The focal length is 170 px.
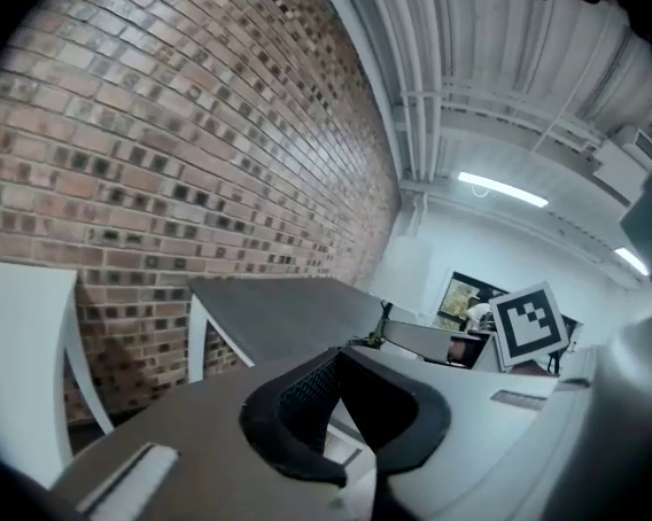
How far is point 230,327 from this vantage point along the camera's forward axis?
41.4cm

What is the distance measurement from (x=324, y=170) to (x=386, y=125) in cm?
110.6

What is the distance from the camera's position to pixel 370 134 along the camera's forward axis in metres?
1.270

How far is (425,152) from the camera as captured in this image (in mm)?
1741

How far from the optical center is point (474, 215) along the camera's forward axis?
2550 millimetres

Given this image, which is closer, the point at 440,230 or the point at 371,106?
the point at 371,106

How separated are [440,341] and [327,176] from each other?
3.585 feet

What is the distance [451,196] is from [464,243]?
0.964m

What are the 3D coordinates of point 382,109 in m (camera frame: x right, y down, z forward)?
(0.518, -1.403, 1.239)

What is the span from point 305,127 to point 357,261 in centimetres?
160.5

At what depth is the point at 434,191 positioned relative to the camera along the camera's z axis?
7.786 feet

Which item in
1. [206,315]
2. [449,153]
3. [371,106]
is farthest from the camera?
[449,153]

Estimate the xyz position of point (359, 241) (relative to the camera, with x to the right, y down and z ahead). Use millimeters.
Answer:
(385, -215, 1931)

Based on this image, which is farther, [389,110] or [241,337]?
[389,110]

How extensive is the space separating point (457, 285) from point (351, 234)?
2528 mm

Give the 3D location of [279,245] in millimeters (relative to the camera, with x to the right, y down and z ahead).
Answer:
(-252, -83, 918)

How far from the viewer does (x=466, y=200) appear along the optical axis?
216.2 cm

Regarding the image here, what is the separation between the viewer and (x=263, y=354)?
1.220ft

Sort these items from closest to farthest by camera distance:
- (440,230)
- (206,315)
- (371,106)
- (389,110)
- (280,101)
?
1. (206,315)
2. (280,101)
3. (371,106)
4. (389,110)
5. (440,230)

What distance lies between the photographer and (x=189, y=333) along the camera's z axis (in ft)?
1.913

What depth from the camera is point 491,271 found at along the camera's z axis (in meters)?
2.388

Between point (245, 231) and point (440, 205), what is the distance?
134.80 inches
